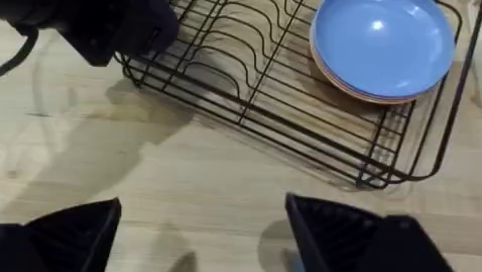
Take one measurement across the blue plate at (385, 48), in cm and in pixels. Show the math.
True size ≈ 17.6 cm
Edge pixels: (315, 46), (454, 46)
Apparent size = 454 - 315 = 139 px
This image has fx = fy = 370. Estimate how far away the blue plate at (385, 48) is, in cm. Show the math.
Depth = focal length × true size / apparent size = 370 × 17.6 / 139 = 46.8 cm
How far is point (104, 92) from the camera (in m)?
0.50
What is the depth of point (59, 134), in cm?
47.7
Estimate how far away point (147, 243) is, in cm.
43.1
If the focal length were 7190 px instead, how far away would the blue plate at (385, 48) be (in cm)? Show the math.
Depth = focal length × true size / apparent size = 7190 × 17.6 / 139 = 910.4 cm
